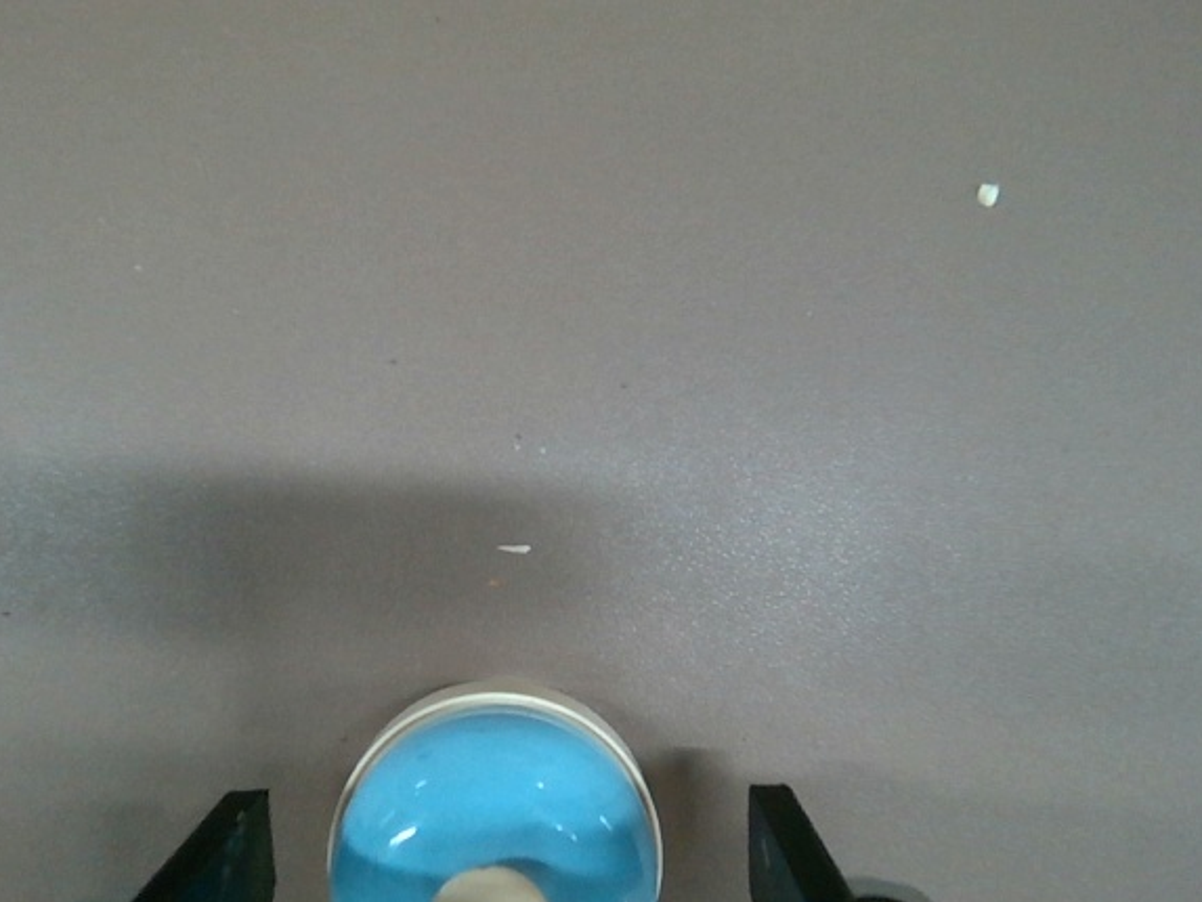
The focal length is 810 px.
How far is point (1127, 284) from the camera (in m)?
0.174
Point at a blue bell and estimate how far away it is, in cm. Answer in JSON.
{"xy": [496, 869], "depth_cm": 13.0}
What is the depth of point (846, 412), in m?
0.171
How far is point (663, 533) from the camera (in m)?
0.168
